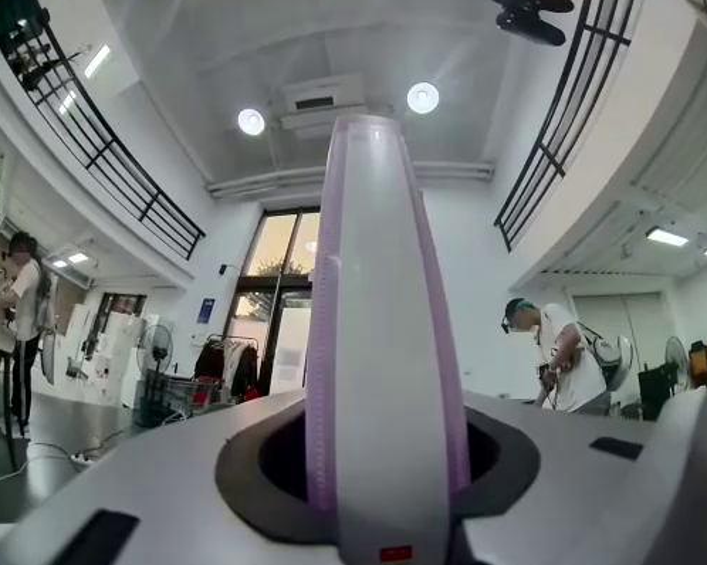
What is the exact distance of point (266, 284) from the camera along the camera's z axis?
3738 millimetres

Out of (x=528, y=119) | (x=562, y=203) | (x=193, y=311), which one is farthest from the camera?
(x=193, y=311)

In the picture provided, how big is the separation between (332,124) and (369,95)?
0.861 metres

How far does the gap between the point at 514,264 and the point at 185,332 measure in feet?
17.907

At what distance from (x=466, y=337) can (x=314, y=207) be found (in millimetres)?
3894

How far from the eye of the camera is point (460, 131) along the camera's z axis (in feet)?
10.973

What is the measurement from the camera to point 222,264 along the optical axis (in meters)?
3.739

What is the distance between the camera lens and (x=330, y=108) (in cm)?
323.2

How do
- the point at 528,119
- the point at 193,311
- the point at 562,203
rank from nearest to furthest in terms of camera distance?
the point at 562,203 < the point at 528,119 < the point at 193,311

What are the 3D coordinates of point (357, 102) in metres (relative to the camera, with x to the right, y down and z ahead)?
(-0.001, -3.199, 3.150)

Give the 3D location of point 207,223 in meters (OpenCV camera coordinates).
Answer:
(-3.338, -1.325, 4.372)

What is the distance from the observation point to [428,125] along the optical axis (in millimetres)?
3430

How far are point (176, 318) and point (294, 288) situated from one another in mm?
2357

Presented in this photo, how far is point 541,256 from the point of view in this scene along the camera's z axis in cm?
200.2

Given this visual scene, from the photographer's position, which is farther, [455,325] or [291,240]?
[291,240]

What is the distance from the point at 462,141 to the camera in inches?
138.39

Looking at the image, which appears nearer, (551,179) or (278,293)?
(551,179)

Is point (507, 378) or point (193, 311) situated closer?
point (507, 378)

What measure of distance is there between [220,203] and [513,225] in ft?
20.172

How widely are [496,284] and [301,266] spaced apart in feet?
10.975

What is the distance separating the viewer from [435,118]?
3273mm

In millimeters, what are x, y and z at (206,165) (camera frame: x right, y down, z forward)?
(-3359, -2606, 4026)

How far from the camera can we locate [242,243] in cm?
397.0
